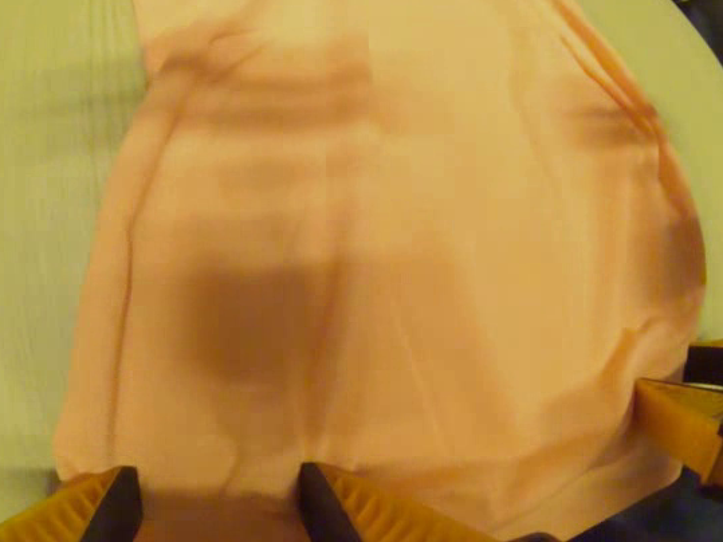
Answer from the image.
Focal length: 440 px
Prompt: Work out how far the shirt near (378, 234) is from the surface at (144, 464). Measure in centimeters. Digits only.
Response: 13.2

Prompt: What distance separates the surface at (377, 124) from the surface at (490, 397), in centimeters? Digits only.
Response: 13.2

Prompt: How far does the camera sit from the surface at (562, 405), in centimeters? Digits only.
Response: 17.9

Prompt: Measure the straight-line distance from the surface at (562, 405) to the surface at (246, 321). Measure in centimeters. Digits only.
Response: 15.3

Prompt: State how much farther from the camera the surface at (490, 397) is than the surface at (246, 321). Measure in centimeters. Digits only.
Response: 2.3

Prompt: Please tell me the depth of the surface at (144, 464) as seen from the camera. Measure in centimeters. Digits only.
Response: 12.8

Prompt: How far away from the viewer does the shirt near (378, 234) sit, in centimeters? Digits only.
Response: 16.0

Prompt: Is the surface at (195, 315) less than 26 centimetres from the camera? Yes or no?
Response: Yes.

